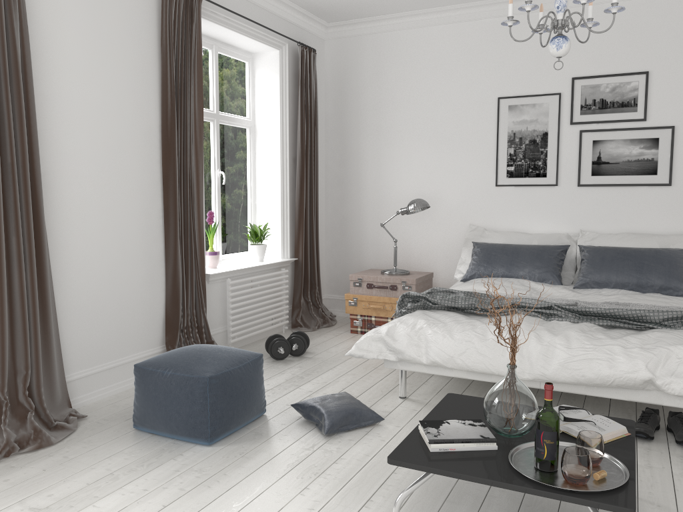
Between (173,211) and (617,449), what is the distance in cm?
310

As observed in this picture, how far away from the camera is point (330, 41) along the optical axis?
6119 mm

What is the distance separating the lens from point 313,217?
5813mm

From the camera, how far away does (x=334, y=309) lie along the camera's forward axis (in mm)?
6360

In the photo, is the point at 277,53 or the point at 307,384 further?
the point at 277,53

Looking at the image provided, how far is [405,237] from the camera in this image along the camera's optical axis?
5947 millimetres

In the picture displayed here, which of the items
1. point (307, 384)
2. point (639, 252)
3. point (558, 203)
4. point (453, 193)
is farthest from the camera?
point (453, 193)

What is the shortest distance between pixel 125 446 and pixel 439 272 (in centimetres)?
359

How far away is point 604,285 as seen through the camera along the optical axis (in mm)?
4532

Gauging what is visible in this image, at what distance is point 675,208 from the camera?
4.88 m

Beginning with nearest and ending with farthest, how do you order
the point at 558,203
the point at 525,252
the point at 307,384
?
1. the point at 307,384
2. the point at 525,252
3. the point at 558,203

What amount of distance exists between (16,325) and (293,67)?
3.56m

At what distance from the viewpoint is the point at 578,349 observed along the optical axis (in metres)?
3.13

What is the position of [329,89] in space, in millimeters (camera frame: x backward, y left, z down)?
(-6175, 129, -1744)

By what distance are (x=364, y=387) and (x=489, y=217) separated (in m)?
2.39

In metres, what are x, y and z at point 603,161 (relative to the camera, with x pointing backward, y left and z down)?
(-5.08, -2.25, -0.82)

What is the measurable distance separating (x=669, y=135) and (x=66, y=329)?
4738 mm

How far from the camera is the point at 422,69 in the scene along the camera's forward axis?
18.8 feet

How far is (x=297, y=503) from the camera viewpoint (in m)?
2.44

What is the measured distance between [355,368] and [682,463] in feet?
7.18

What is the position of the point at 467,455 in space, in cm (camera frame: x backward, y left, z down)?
(-217, -46, 73)

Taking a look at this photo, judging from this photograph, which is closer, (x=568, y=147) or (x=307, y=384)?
(x=307, y=384)
